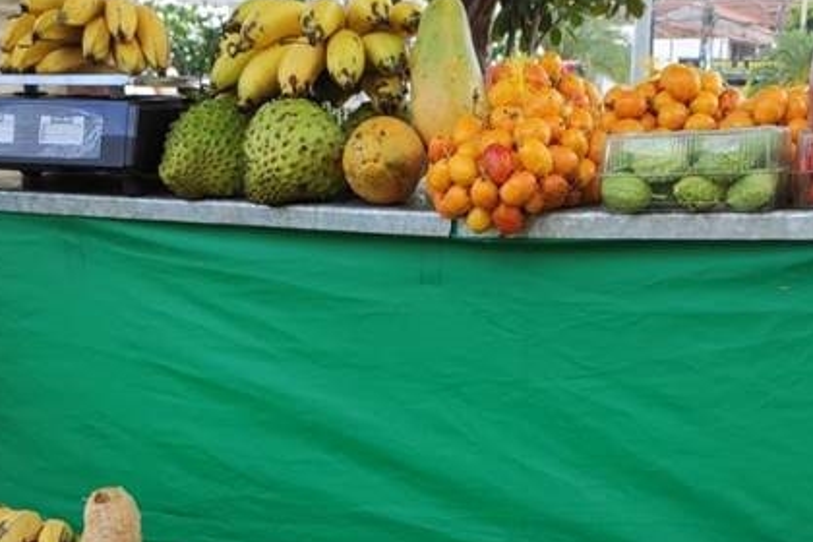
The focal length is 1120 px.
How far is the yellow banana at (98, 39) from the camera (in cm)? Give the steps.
Edges: (97, 16), (100, 63)
Actual span ≈ 13.3 cm
Apparent span = √((100 − 97)² + (63 − 16)²) = 47 px
Distance from the camera = focal length × actual span ÷ apparent span = 1120 × 13.3 ÷ 47 = 316.9 cm
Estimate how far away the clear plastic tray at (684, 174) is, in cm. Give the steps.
Edges: (601, 172), (790, 169)
Actual span ≈ 39.3 cm
Apparent span = √((790 − 601)² + (172 − 169)²) = 189 px
Distance from the camera = focal length × actual span ÷ apparent span = 1120 × 39.3 ÷ 189 = 232.9 cm
